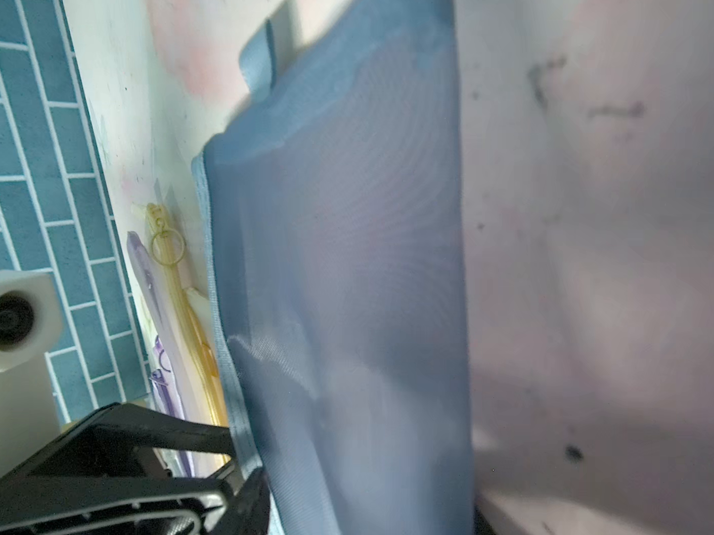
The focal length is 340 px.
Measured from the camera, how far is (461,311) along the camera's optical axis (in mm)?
75

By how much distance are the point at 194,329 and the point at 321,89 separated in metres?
0.190

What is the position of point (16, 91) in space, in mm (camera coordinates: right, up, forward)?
(-460, 221, 446)

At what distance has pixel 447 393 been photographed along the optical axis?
8.2 cm

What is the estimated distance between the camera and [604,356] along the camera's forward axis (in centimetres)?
5.9

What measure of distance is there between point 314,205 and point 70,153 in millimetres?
598

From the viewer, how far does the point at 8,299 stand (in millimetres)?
115

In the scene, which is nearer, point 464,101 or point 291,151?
point 464,101

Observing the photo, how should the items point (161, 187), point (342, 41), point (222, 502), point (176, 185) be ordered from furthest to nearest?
point (161, 187), point (176, 185), point (222, 502), point (342, 41)

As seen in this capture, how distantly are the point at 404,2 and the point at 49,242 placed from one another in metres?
0.639

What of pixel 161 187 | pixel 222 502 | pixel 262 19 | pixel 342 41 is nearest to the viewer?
pixel 342 41

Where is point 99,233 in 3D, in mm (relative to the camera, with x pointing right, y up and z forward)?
(-419, 52, 534)

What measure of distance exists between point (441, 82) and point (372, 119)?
0.051 feet

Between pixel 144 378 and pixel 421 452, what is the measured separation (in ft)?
2.274

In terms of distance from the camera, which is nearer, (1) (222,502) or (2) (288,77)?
(2) (288,77)

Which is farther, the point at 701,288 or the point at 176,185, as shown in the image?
the point at 176,185

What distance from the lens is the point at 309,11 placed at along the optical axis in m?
0.087

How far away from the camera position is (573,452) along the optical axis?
2.58 inches

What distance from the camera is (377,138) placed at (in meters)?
0.075

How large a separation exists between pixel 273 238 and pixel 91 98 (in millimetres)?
476

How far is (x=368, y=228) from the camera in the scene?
8.1 cm

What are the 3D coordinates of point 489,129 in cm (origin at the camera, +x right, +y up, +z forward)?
(2.4, 2.3, 6.4)

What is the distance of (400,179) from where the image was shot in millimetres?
74
